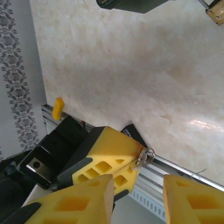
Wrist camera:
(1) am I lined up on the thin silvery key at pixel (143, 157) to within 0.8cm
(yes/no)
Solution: no
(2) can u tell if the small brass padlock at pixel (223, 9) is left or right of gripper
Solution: right
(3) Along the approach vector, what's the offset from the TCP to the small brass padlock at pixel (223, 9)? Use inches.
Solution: roughly 7in
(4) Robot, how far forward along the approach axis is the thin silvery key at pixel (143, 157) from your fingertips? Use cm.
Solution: roughly 4cm
